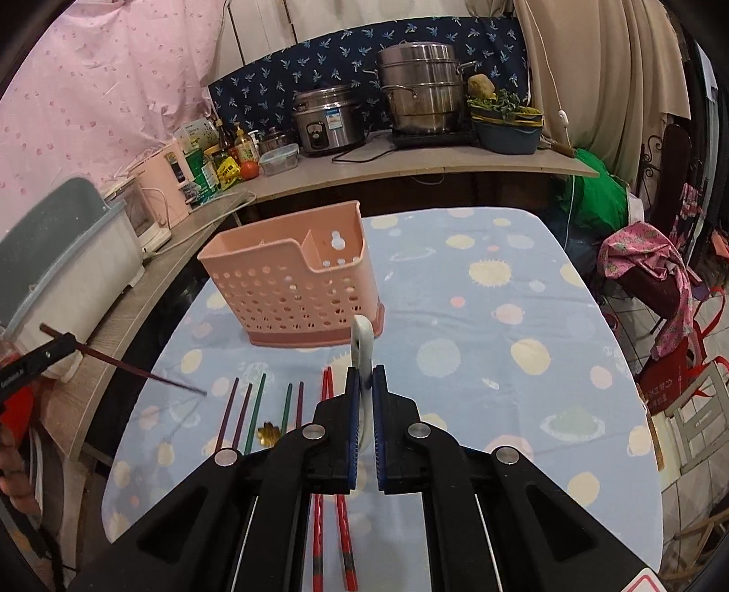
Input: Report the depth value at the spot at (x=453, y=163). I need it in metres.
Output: Approximately 0.675 m
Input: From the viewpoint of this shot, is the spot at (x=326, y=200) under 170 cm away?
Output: Yes
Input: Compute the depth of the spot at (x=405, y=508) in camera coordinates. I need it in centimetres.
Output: Approximately 18.5 cm
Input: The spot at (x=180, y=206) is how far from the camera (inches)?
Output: Approximately 28.0 in
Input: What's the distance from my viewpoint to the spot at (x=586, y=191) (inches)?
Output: Approximately 26.9 in
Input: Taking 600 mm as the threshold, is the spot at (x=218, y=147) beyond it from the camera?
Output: Yes
